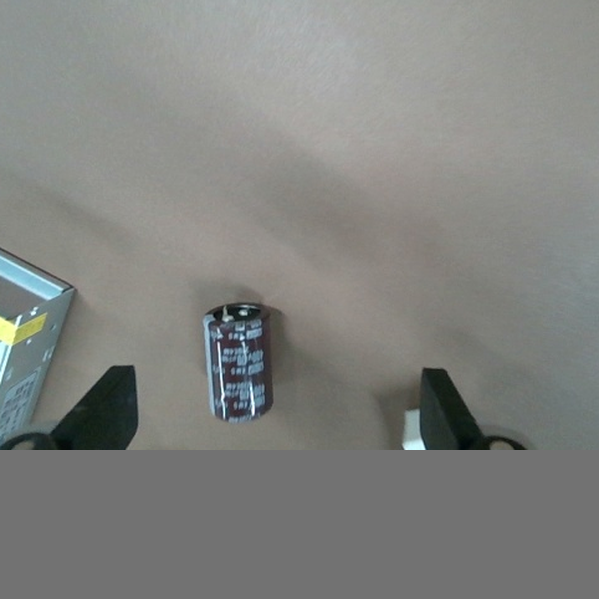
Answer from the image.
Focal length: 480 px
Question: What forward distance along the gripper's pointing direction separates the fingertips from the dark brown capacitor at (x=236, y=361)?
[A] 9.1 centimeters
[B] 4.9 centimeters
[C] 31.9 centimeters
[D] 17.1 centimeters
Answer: [B] 4.9 centimeters

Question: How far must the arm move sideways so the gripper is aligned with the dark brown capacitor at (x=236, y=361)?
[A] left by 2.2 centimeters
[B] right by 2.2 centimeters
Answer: [A] left by 2.2 centimeters

